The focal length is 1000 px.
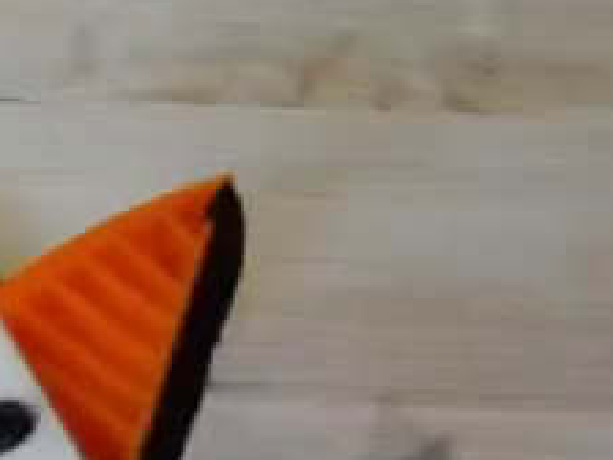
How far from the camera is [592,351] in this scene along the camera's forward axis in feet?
1.298

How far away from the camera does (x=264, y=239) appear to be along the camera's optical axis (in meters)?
0.438

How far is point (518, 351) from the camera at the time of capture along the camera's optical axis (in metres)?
0.400

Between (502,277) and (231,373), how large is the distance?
0.384ft

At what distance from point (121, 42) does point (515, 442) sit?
0.874ft

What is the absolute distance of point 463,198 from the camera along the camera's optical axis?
43.4 cm

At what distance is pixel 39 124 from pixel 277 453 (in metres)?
0.194

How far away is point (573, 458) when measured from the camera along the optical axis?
1.244ft

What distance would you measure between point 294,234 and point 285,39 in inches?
4.14

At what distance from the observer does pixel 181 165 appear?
1.510ft

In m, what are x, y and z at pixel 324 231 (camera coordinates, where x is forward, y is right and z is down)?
(0.436, 0.008, 0.000)

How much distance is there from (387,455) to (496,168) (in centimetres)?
13.4

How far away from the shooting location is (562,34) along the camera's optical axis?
465 millimetres

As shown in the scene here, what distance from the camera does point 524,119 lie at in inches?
17.63

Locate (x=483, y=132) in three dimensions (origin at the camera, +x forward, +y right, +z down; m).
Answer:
(0.447, 0.080, -0.044)

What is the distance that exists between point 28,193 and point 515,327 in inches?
8.75

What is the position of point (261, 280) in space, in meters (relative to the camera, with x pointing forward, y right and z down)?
(0.430, -0.018, 0.021)

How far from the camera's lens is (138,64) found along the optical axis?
0.489 metres
